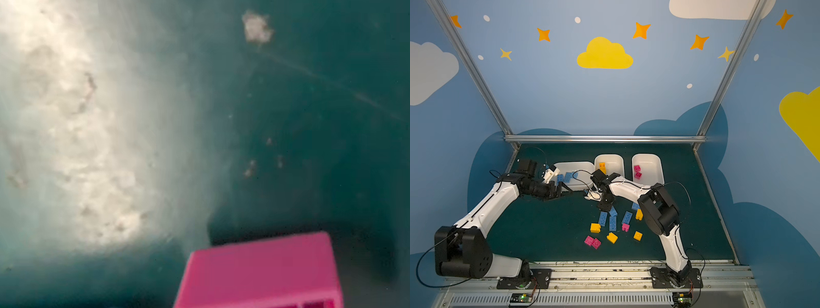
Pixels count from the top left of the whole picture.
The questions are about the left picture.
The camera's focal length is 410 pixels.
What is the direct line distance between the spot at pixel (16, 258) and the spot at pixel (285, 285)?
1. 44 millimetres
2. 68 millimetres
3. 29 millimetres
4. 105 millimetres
2
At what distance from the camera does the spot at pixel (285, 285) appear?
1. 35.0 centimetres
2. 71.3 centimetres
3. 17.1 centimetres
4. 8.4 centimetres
4
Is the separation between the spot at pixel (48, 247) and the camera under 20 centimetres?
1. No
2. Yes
2
